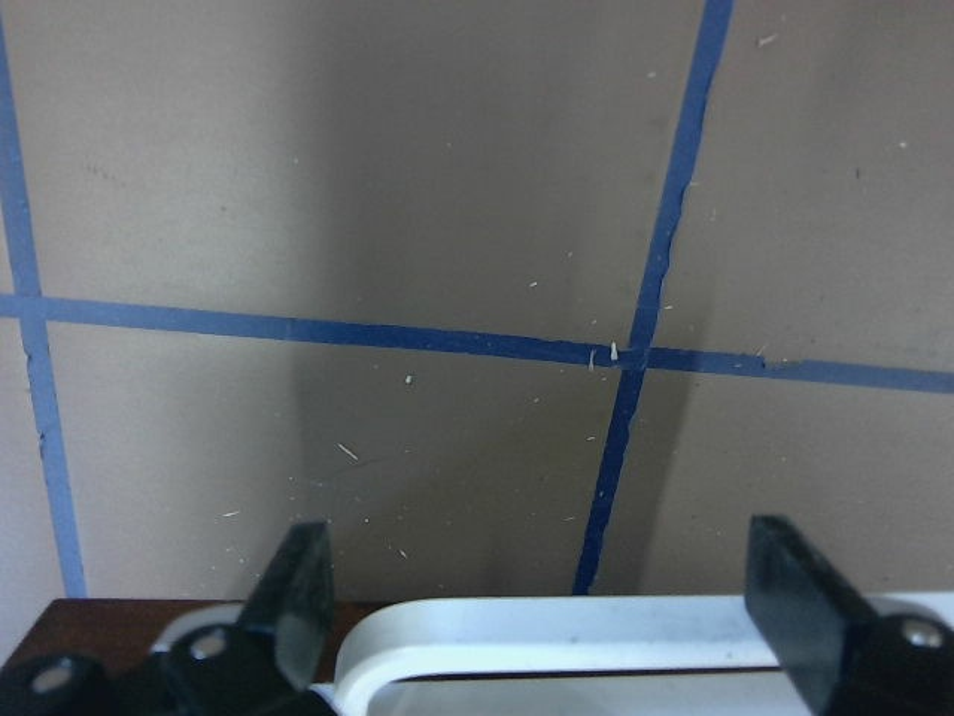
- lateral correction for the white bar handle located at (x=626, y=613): Right.
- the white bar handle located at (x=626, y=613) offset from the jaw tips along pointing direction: 30 millimetres.
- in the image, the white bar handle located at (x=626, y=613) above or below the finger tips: Below.
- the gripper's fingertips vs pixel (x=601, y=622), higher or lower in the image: Higher.
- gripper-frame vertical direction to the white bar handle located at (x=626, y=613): Down.
